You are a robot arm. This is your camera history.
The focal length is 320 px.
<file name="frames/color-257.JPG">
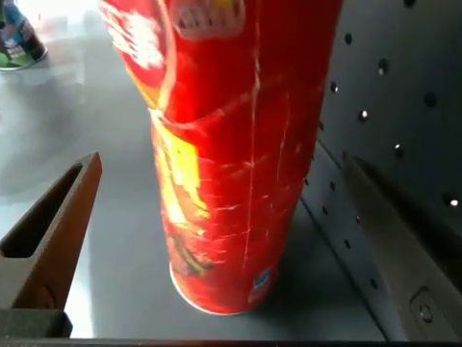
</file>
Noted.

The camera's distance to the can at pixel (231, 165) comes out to 83 mm.
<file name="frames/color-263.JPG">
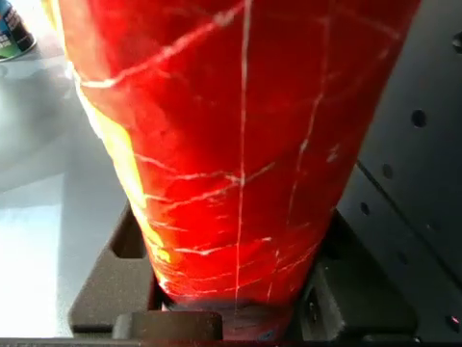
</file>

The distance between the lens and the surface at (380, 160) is 124 mm.
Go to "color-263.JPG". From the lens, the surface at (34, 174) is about 218 mm away.
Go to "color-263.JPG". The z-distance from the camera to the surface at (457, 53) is 87 mm.
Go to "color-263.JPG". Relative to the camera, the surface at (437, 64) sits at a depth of 93 mm.
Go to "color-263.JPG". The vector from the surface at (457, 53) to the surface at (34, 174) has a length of 244 mm.
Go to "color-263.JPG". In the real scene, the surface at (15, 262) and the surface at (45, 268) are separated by 20 mm, point to point.
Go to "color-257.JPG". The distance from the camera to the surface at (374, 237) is 104 mm.
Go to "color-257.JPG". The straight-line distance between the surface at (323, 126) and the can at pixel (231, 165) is 107 mm.
